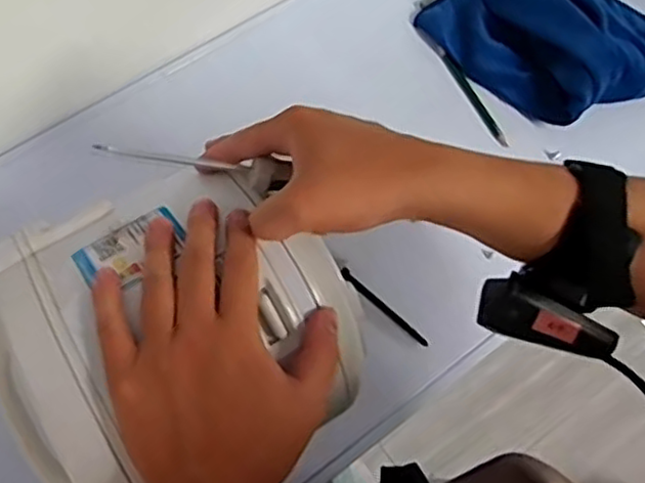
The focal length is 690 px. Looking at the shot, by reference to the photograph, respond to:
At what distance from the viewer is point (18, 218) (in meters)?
0.57

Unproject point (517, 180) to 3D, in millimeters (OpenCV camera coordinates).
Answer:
(103, -34, 384)

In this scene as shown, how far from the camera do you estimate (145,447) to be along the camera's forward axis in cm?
35.4

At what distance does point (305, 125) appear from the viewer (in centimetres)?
38.8

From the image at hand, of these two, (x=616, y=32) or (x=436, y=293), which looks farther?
(x=616, y=32)

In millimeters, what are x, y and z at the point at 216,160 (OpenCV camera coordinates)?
(-68, -51, 428)

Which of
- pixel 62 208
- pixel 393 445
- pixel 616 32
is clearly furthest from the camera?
pixel 393 445

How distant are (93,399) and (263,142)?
17.5 cm

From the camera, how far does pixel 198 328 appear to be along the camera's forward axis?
0.37 meters

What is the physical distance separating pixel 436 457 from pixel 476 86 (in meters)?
1.02

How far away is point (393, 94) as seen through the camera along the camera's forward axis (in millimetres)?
734

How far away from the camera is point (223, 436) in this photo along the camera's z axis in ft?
1.19

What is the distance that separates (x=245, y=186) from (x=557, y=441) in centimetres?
126.5

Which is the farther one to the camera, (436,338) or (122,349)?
(436,338)

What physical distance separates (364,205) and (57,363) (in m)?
0.19

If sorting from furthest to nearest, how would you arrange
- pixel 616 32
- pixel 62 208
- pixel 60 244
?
pixel 616 32 → pixel 62 208 → pixel 60 244

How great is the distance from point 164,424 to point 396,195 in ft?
0.55

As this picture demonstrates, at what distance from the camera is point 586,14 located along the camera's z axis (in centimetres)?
70.1

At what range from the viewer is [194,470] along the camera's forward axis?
354 millimetres

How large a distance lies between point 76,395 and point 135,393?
0.04 m

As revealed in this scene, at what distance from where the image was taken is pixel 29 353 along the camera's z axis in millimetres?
376

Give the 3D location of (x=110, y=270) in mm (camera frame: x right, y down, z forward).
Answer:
(-125, 17, 397)

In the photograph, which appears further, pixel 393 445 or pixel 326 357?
pixel 393 445
